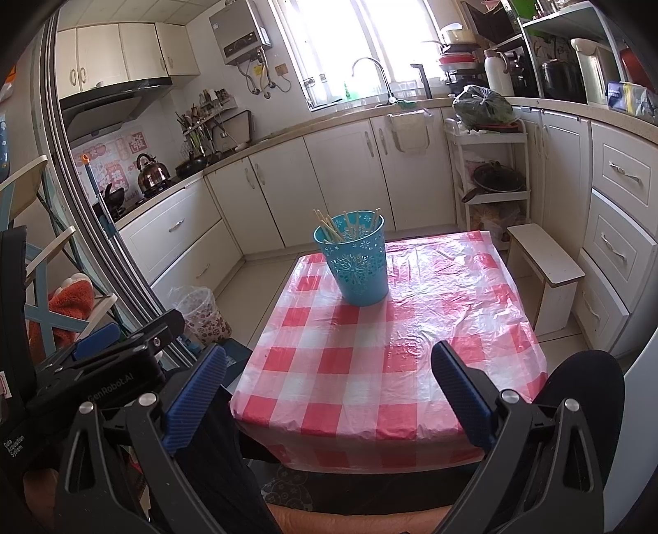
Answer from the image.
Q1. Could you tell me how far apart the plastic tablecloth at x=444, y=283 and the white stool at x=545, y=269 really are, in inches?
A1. I'd say 18.8 inches.

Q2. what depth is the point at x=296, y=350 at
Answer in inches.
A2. It's 18.2 inches away.

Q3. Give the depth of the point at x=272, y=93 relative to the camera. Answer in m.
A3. Estimated at 1.516 meters.

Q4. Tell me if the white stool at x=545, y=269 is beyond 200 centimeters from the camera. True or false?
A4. False

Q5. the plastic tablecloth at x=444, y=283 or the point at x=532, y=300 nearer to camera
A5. The nearer one is the plastic tablecloth at x=444, y=283.

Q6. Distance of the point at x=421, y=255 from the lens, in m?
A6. It's 0.587 meters away.

